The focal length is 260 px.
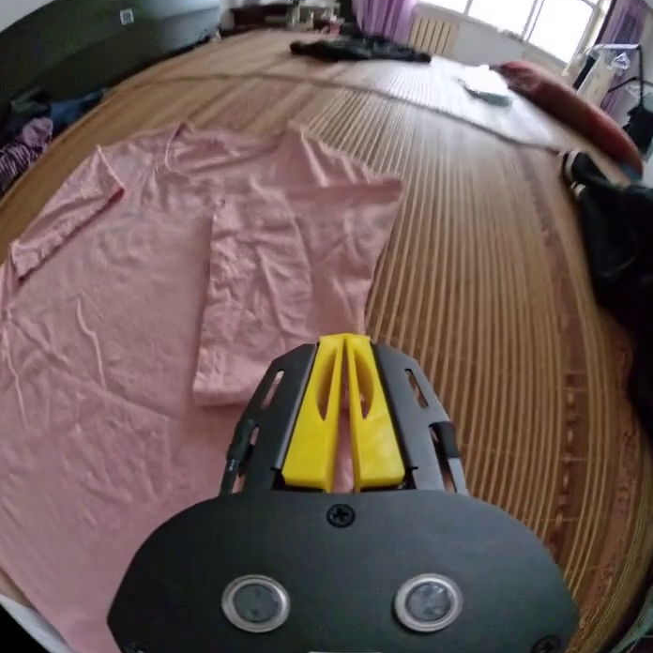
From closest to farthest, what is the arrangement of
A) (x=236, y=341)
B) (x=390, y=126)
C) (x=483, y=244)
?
(x=236, y=341), (x=483, y=244), (x=390, y=126)

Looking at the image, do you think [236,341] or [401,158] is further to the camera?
[401,158]

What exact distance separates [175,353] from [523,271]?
67.6cm

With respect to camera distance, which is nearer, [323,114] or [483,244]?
[483,244]

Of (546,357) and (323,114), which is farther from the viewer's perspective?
(323,114)

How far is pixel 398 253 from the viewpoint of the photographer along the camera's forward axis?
46.6 centimetres

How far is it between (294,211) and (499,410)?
1.647ft

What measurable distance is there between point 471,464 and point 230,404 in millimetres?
356

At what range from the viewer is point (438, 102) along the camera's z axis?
2.583ft

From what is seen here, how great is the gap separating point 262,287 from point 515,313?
0.465 m

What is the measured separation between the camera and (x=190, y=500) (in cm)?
28.5

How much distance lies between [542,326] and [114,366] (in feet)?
2.530

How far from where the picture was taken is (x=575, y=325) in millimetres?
406

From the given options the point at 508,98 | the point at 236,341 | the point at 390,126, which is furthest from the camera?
the point at 508,98

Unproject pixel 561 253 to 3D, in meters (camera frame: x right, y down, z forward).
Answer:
(0.583, -0.171, 0.483)

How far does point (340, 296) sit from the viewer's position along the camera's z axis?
1.332ft

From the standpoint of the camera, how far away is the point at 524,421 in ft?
1.155

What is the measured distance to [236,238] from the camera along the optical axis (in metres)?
0.437

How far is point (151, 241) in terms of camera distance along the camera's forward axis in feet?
1.428

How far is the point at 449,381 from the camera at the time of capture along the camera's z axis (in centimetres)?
37.7

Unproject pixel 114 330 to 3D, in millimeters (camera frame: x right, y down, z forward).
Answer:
(-354, 13, 364)

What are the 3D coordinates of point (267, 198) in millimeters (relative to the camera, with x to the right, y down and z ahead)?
(-118, -251, 480)

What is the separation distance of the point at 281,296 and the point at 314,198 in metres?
0.223
